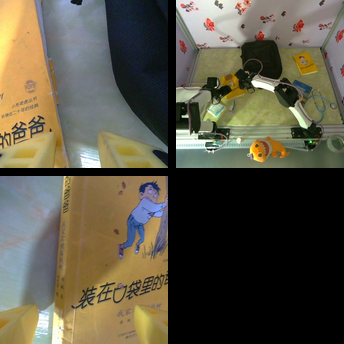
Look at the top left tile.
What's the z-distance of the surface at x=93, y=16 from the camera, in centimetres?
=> approx. 10.5 cm
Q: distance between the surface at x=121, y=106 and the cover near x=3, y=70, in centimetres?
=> approx. 9.5 cm
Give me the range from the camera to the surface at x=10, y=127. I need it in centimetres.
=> approx. 10.2 cm
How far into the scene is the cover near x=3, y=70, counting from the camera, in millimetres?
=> approx. 102 mm
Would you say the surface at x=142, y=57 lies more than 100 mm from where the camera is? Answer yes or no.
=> no
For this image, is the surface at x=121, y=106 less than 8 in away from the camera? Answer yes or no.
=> yes
